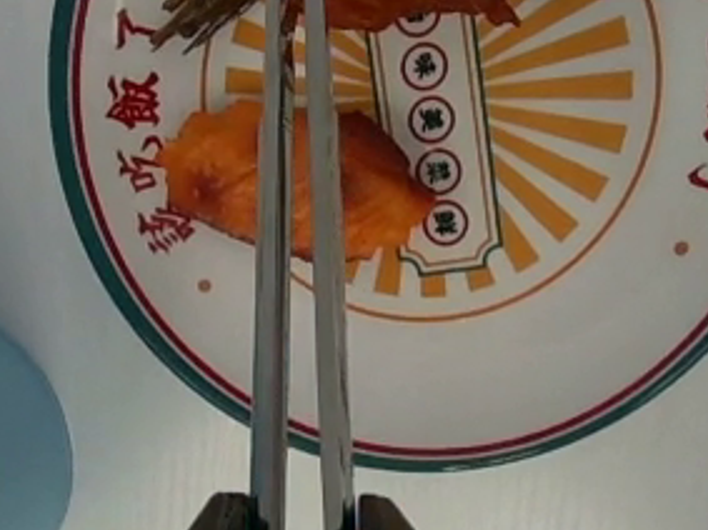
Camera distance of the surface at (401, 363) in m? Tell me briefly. Close to 0.281 meters.
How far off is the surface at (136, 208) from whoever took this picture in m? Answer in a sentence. I'd estimate 0.286 meters.
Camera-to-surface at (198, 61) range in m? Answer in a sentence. It's roughly 0.285 meters from the lens.
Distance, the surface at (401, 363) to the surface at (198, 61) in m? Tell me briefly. ~0.103 meters
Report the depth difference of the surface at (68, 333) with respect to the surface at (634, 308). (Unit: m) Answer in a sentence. The surface at (68, 333) is farther by 0.049 meters.
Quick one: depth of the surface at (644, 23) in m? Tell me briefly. About 0.261 meters.
